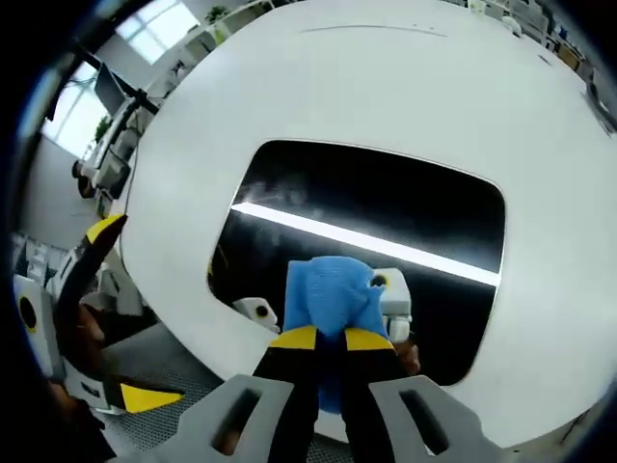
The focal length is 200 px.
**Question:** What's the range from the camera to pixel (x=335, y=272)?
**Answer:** About 10.3 cm.

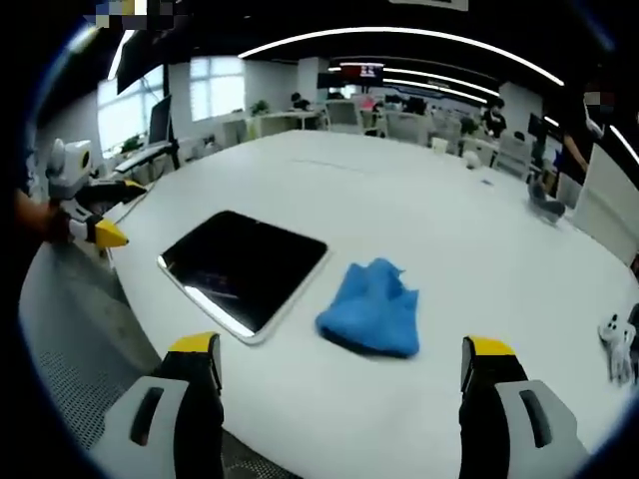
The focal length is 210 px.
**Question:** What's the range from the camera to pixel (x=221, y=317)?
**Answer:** About 18.1 cm.

